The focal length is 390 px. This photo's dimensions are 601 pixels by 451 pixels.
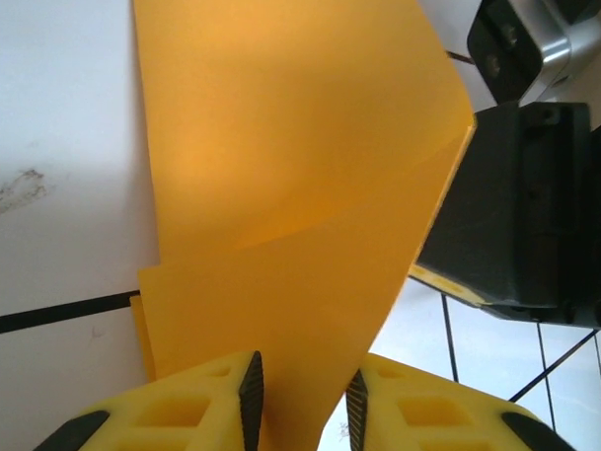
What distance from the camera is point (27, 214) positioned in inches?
3.63

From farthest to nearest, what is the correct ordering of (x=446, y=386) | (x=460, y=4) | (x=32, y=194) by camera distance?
(x=460, y=4) > (x=32, y=194) > (x=446, y=386)

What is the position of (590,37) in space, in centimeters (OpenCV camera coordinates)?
(9.8, -6.4, 13.2)

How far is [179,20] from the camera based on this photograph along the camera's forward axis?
0.121 metres

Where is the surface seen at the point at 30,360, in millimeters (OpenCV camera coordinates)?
(-63, 32, 90)

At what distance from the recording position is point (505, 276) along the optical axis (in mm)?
106

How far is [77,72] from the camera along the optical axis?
102mm

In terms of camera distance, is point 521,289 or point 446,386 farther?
point 521,289

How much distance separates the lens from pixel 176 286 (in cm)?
10.8

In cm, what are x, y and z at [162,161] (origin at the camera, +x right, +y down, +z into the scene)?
(-4.0, -1.9, 11.3)

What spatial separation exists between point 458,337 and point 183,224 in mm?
150

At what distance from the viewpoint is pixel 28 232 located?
0.092 metres

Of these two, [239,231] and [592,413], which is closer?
[239,231]

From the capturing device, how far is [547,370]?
0.831 ft

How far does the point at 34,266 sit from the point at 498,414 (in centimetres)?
10.2

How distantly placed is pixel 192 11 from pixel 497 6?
0.113 meters

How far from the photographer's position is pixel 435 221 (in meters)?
0.112

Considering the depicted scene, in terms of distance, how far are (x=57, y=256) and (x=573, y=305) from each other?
0.136 meters

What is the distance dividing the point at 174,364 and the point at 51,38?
0.091 meters

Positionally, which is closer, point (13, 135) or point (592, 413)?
point (13, 135)

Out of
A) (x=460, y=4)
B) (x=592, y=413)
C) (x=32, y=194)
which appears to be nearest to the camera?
(x=32, y=194)

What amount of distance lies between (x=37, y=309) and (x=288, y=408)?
0.210ft

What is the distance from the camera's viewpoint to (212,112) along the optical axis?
12.4 cm
